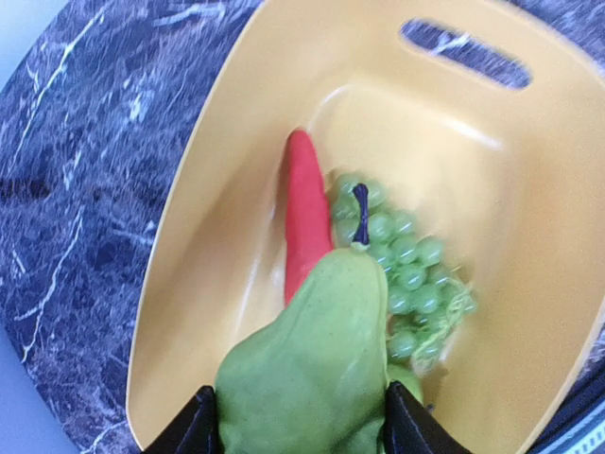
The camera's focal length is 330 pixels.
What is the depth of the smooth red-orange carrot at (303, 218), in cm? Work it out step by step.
Real size ~ 2.9 cm
Edge pixels: (286, 218), (329, 218)
Size in pixels = 329 - 286 = 43 px
Distance = focal length * real size / size in pixels = 330 * 2.9 / 43 = 22.3 cm
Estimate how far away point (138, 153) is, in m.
0.270
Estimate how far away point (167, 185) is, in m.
0.266
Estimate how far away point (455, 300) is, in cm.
18.5
